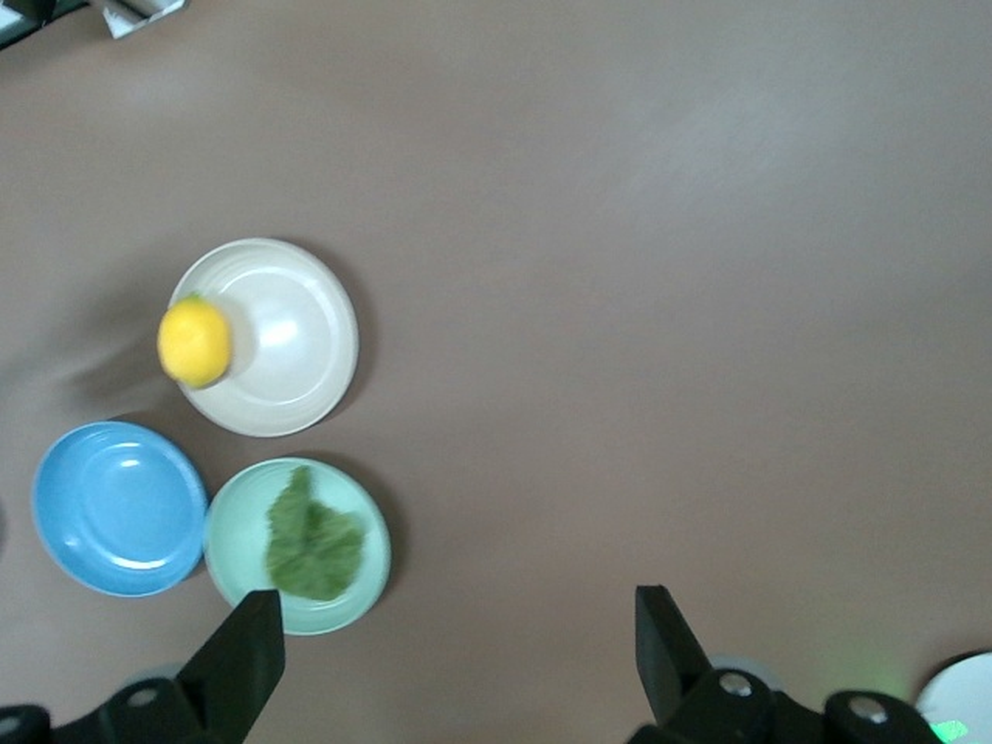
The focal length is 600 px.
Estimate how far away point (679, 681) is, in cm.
11.2
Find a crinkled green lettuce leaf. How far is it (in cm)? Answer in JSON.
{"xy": [315, 541], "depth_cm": 62.8}
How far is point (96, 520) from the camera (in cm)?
65.4
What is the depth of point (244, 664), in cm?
12.6
